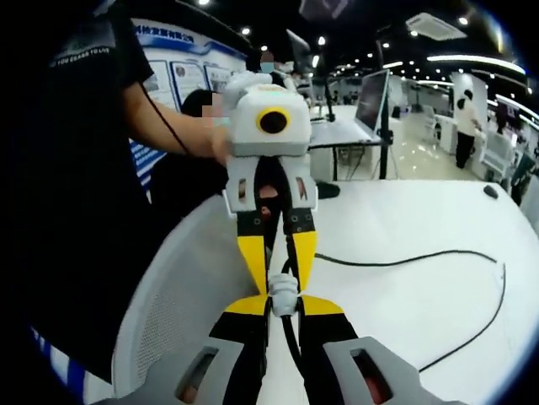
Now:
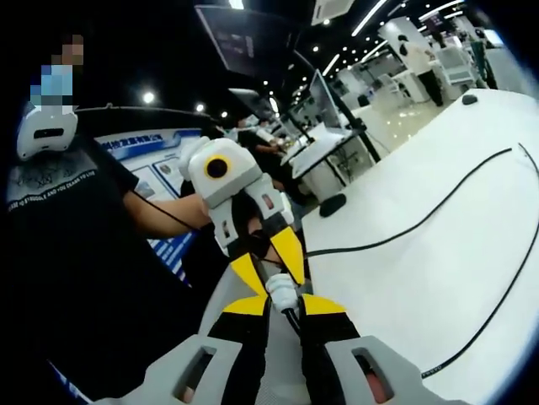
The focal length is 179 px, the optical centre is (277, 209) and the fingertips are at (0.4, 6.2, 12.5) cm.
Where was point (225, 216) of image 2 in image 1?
[246, 174]
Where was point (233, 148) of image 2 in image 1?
[303, 113]
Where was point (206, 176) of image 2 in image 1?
[255, 124]
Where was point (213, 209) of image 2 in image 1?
[234, 158]
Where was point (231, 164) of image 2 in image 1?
[288, 127]
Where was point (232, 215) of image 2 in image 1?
[255, 178]
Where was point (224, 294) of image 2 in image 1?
[187, 234]
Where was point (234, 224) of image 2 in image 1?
[254, 190]
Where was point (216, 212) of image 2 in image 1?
[237, 163]
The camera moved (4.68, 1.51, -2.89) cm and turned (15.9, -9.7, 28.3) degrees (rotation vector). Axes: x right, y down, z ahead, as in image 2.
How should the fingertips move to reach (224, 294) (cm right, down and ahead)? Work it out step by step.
In image 1: (187, 234)
Lens distortion: large, but it has little effect on this depth
With the camera's turn undone = (187, 234) rotated by (-15.9, 9.7, -28.3) degrees = (249, 319)
Shift in x = 249 - 224 = 25 px
Pixels from centre = 249 - 277 = -28 px
Depth = (focal length · move right - pixels from centre · move ahead) / shift = (179 · 4.68 - (-28) · (-2.89)) / 25 = (837.72 - 80.92) / 25 = 756.8 / 25 = 30.3 cm
Right of the camera ≈ -10.1 cm
Down from the camera ≈ 16.0 cm
Offset = (right, down, depth) - fingertips = (-10.1, 16.0, 30.3) - (0.4, 6.2, 12.5) = (-10.5, 9.8, 17.8) cm
Between the fingers? no
